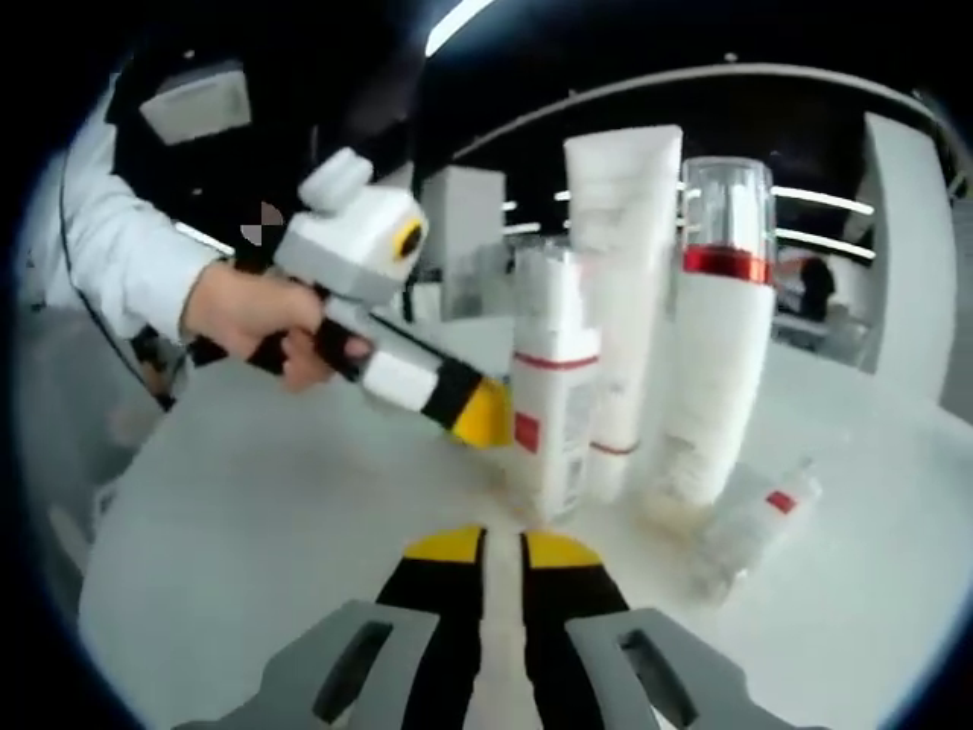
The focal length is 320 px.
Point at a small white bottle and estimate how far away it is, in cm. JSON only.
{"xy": [555, 333], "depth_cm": 11.1}
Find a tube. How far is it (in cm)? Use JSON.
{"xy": [624, 171], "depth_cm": 11.6}
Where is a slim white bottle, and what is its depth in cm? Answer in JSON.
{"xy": [724, 288], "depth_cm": 9.4}
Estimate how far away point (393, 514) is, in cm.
14.7
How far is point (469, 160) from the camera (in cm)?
399.1
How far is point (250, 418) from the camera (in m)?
0.23
